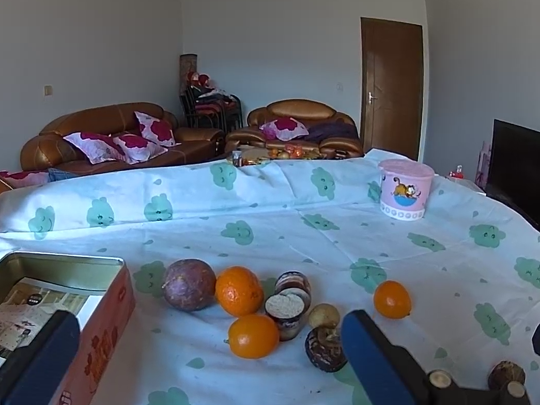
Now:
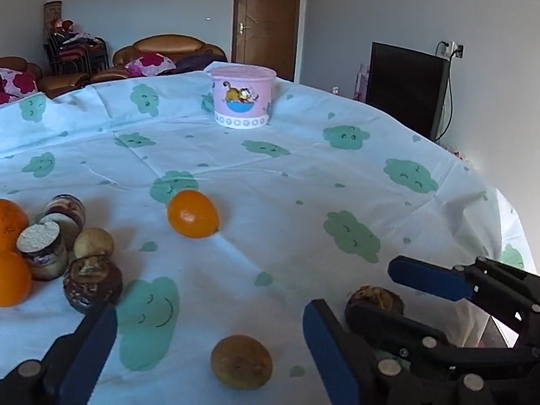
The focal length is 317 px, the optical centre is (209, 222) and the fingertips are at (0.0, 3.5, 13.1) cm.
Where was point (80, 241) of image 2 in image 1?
[317, 313]
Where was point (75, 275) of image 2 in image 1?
[322, 340]
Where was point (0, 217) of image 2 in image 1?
[248, 284]
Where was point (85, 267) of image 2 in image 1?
[331, 335]
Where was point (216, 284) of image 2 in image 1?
[411, 354]
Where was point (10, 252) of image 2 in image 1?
[259, 315]
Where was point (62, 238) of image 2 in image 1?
[304, 310]
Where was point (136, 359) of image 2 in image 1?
[362, 404]
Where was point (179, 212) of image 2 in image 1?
[385, 298]
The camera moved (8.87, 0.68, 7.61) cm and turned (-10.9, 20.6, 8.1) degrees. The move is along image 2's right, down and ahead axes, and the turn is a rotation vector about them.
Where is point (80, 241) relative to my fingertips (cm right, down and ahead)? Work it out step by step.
Match in image 1: (317, 313)
Lens distortion: too large to triangulate
Estimated depth ≈ 19.8 cm
Right of the camera ≈ -8.6 cm
Down from the camera ≈ 1.2 cm
From the fingertips = (right, down, depth) - fingertips = (-8.6, 1.2, 19.8) - (0.0, 3.5, 13.1) = (-8.6, -2.3, 6.7) cm
Is that point where the fingertips would close? no
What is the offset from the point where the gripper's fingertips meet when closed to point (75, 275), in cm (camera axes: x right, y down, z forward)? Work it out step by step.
Match in image 1: (322, 340)
Lens distortion: too large to triangulate
Estimated depth ≈ 17.2 cm
Right of the camera ≈ -7.9 cm
Down from the camera ≈ 3.1 cm
From the fingertips = (right, down, depth) - fingertips = (-7.9, 3.1, 17.2) - (0.0, 3.5, 13.1) = (-7.9, -0.4, 4.1) cm
Is that point where the fingertips would close? no
